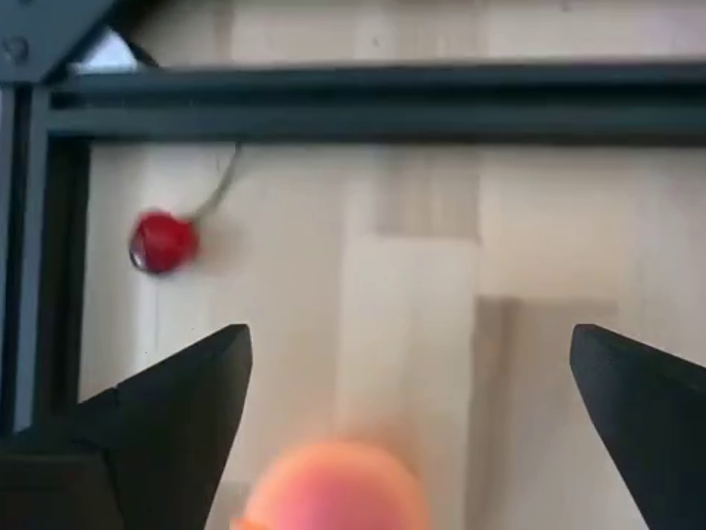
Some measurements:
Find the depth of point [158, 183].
Approximately 17.4 cm.
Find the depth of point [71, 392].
Approximately 17.6 cm.
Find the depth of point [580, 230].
Approximately 14.5 cm.
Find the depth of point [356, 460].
Approximately 13.0 cm.
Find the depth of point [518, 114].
Approximately 13.1 cm.
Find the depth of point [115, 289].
Approximately 17.7 cm.
